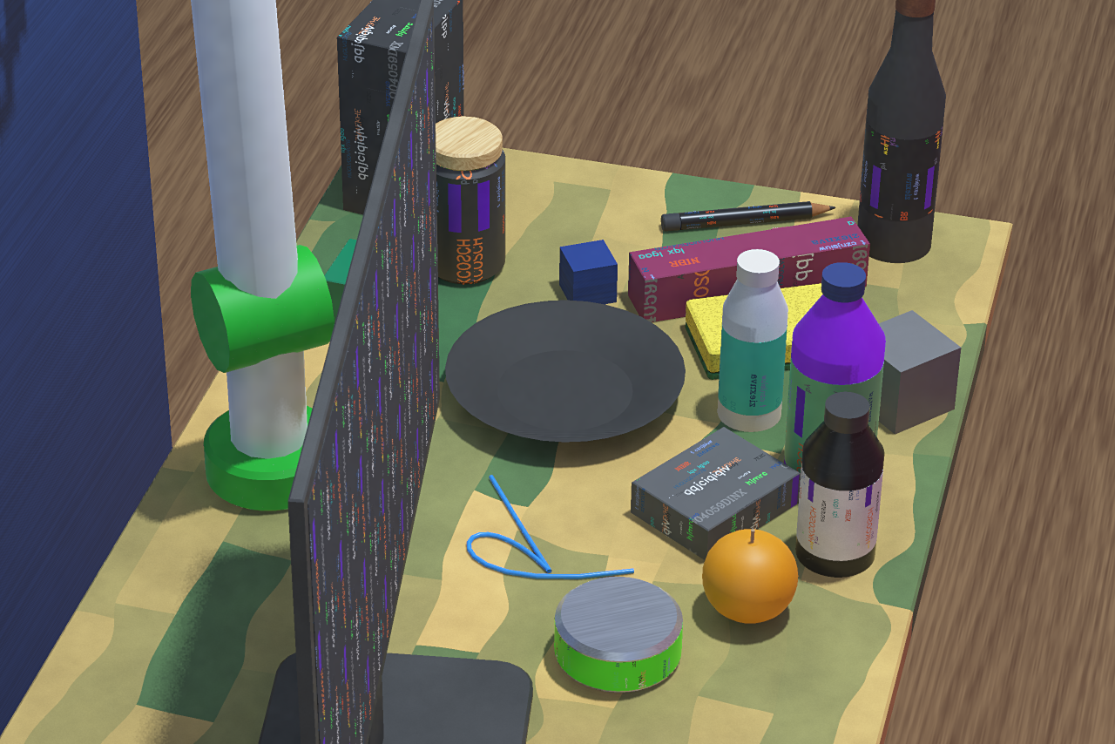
| gripper opening for the can seen at <618, 634> (m) | 0.08 |
| measured depth of the box seen at <716, 258> (m) | 2.35 |
| depth to the bottle seen at <903, 141> (m) | 2.36 |
